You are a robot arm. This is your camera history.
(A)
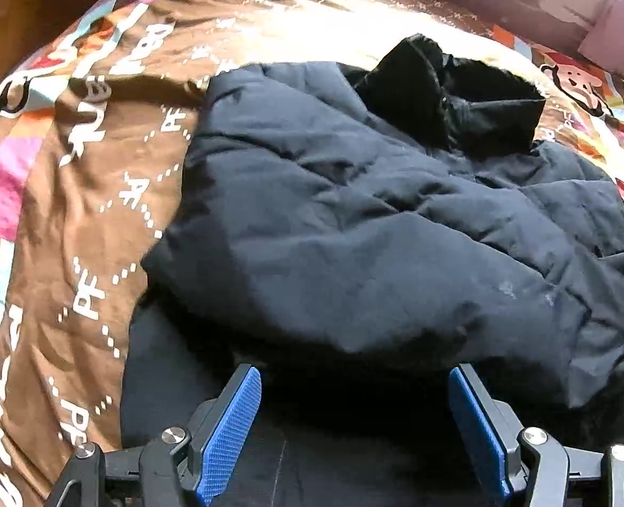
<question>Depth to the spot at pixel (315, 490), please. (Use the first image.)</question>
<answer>approximately 16.7 centimeters</answer>
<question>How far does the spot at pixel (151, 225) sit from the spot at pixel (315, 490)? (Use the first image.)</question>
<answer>approximately 23.0 centimeters</answer>
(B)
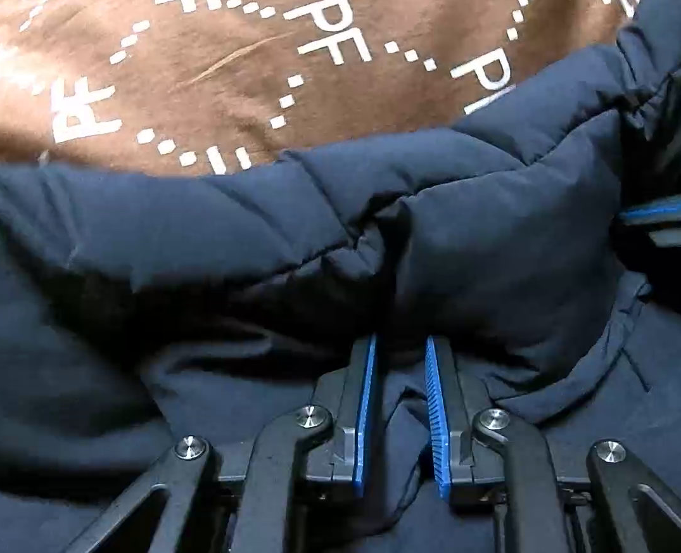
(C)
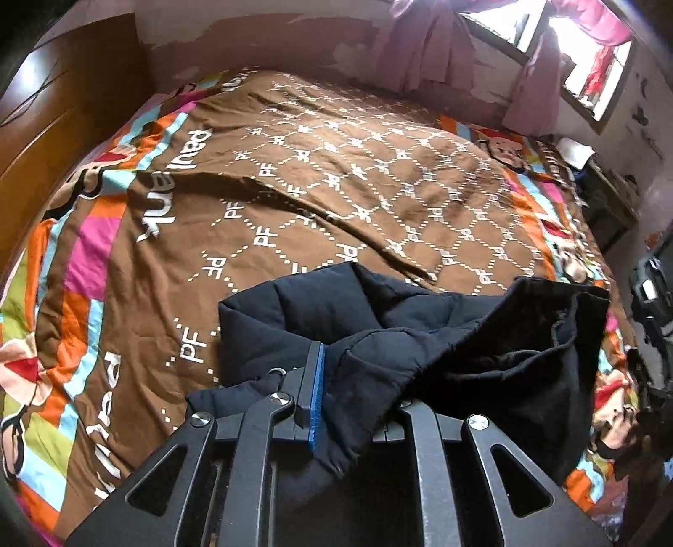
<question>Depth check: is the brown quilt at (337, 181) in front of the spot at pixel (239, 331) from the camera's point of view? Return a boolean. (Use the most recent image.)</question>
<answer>false</answer>
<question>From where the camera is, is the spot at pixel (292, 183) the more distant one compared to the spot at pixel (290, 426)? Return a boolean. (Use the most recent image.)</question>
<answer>true</answer>
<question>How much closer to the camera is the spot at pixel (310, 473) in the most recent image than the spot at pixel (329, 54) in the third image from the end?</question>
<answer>31.5 centimeters</answer>
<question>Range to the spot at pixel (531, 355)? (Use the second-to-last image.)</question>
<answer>approximately 11.1 centimeters</answer>
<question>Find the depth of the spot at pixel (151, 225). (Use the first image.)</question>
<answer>approximately 24.5 centimeters</answer>
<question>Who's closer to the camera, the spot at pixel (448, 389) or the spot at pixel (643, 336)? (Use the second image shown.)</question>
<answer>the spot at pixel (448, 389)</answer>
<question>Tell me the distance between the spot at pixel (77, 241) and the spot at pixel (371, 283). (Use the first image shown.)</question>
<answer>approximately 25.0 centimeters</answer>
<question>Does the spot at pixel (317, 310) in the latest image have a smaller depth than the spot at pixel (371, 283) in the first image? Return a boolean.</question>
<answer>false</answer>
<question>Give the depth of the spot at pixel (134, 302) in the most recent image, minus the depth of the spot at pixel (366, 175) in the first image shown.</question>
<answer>3.8 centimeters</answer>
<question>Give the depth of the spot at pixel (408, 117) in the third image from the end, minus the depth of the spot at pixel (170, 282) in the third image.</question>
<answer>7.0 centimeters</answer>
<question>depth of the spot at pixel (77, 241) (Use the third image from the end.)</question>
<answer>approximately 23.6 centimeters</answer>
